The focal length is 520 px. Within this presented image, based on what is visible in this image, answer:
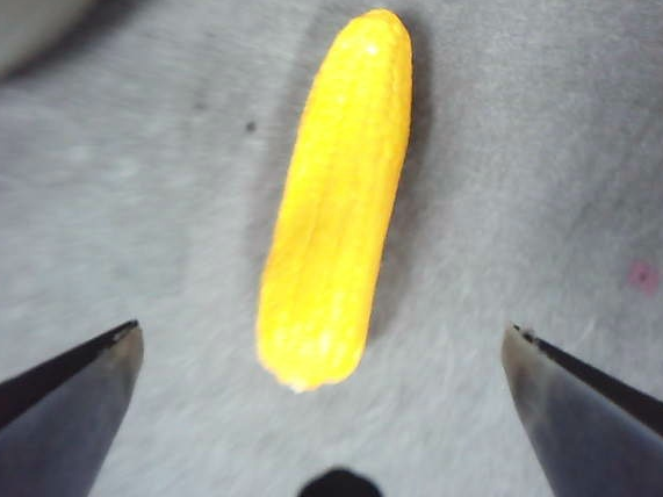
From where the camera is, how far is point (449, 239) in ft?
0.67

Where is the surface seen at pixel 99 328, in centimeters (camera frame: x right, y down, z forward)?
(-9.7, 3.3, 22.2)

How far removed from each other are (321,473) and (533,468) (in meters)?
0.08

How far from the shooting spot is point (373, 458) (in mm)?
206

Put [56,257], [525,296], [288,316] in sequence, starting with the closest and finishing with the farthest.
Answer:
[288,316], [525,296], [56,257]

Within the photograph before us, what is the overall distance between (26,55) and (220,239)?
0.10 m

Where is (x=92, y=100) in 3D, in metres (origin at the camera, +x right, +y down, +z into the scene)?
(-0.102, -0.063, 0.224)

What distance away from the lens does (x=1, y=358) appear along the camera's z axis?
22.8 centimetres

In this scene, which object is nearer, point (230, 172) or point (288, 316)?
point (288, 316)

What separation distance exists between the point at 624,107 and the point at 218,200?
159 mm

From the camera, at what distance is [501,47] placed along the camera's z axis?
19.9cm

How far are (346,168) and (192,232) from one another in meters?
0.08

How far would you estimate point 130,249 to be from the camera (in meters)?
0.22

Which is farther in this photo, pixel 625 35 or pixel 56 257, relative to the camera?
pixel 56 257

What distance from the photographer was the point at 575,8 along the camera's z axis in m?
0.20

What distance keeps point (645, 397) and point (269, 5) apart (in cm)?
19.1

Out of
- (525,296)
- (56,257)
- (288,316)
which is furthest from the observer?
(56,257)

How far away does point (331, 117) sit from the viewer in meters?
0.18

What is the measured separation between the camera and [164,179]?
21.9cm

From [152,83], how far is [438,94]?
4.67 inches

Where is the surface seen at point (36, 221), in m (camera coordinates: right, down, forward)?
(-0.127, -0.012, 0.227)

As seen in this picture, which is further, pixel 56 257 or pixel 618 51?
pixel 56 257

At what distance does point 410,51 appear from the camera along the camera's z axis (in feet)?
0.61
